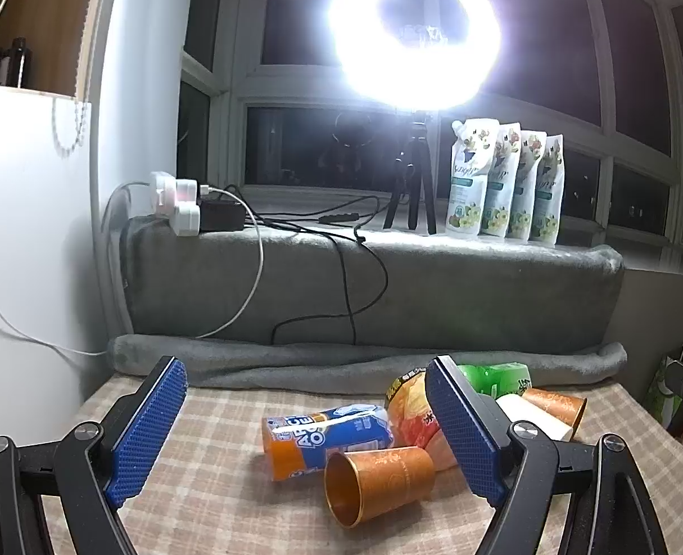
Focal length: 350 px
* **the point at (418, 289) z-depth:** 45 centimeters
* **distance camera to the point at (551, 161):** 59 centimeters
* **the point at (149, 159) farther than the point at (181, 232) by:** 15 centimeters
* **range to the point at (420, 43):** 46 centimeters
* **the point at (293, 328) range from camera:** 46 centimeters
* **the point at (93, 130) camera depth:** 37 centimeters
